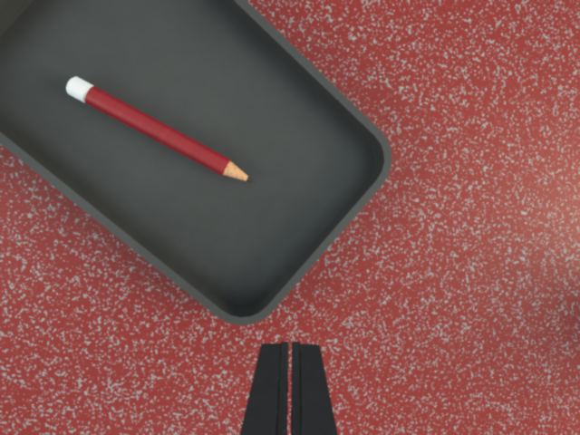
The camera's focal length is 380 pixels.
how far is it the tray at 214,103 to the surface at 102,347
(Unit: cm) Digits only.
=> 14.3
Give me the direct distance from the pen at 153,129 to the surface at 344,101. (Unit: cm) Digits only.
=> 9.6
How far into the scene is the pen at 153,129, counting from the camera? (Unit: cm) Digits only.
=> 18.7
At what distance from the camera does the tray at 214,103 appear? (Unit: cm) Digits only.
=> 19.9
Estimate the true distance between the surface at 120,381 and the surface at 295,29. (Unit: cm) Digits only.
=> 21.3
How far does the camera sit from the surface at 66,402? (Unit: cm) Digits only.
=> 20.5
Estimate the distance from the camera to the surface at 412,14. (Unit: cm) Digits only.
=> 21.2
